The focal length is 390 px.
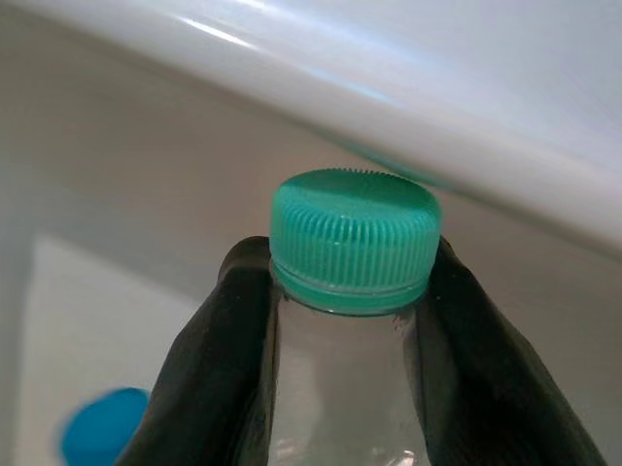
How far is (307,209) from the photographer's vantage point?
64 millimetres

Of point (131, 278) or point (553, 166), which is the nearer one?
point (553, 166)

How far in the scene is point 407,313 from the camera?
0.067m

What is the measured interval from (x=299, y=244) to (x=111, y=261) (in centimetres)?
11.3

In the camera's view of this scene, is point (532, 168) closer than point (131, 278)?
Yes

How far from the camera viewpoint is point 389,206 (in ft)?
0.217

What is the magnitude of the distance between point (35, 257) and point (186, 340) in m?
0.132

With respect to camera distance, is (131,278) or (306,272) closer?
(306,272)

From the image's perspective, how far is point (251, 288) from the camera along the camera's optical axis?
0.214 feet

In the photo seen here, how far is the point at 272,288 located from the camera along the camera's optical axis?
2.64 inches

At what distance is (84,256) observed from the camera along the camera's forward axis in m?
0.150

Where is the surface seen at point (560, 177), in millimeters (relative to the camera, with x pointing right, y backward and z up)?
(39, -61, 8)

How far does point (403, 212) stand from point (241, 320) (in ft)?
0.104

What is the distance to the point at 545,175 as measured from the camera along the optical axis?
6.2cm

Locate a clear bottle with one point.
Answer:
(342, 389)

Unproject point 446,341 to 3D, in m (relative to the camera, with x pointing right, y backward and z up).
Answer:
(0.021, -0.061, -0.018)

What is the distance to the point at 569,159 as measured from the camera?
2.40 inches
